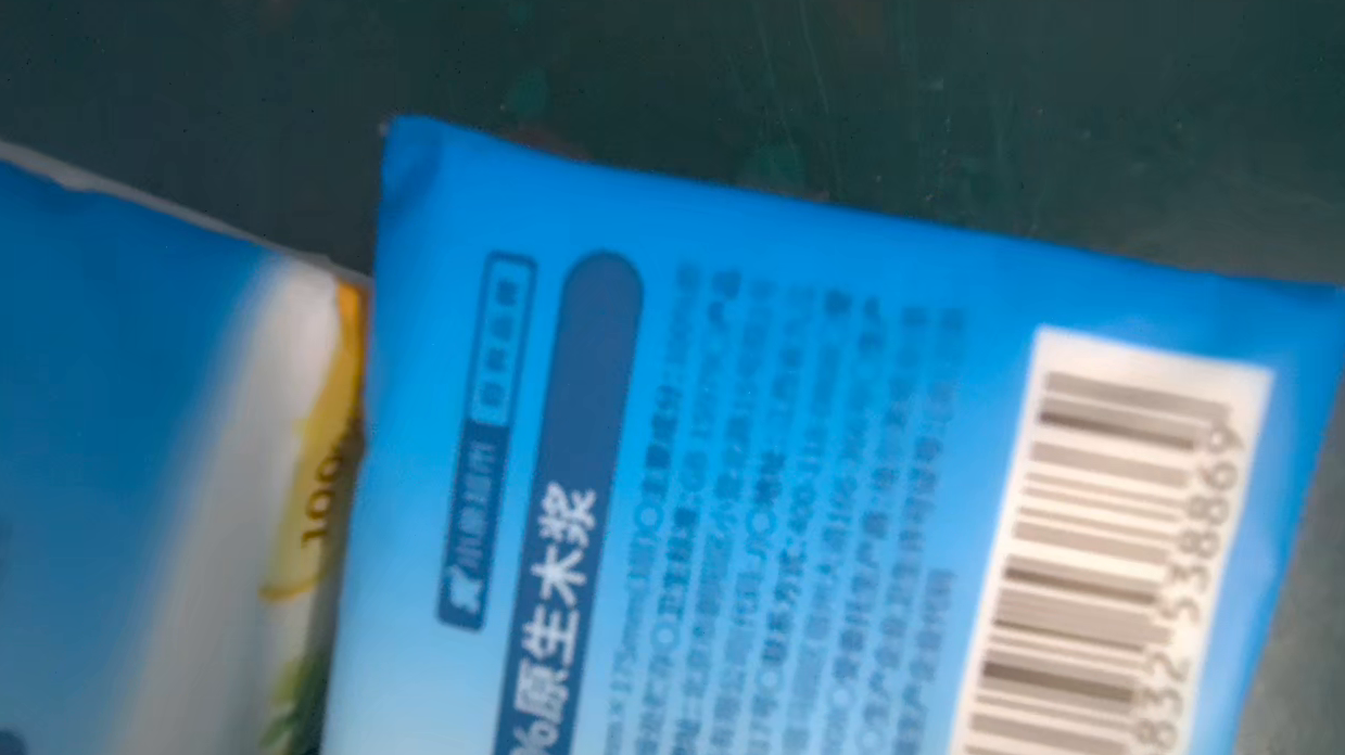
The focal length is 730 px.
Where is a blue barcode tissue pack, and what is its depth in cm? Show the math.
Location: (796, 550)
Endpoints: (351, 589), (1232, 749)
Span in pixels = √((1232 - 351)² + (749 - 589)²) = 895 px
True span ≈ 7.9 cm
Depth = focal length × true span / span in pixels = 730 × 7.9 / 895 = 6.4 cm
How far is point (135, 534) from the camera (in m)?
0.068
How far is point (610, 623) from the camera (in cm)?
6.5
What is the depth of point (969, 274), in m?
0.061
